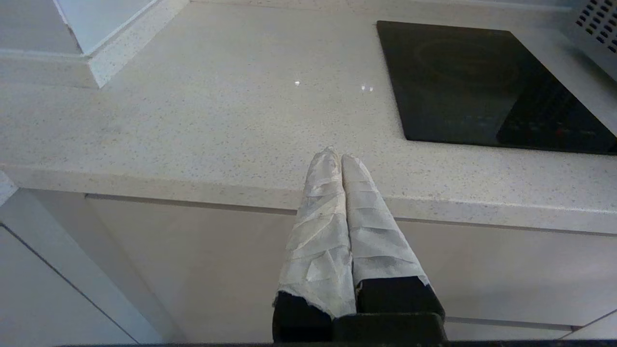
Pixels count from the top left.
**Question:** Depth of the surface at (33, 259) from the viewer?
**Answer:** 48.1 centimetres.

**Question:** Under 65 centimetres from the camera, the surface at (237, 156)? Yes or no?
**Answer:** Yes.

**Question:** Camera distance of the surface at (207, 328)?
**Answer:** 79.2 centimetres.

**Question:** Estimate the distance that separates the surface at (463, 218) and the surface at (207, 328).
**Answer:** 68.8 centimetres.

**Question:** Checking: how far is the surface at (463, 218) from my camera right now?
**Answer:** 39.1 centimetres.

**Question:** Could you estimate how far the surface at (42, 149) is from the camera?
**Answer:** 41.1 centimetres.

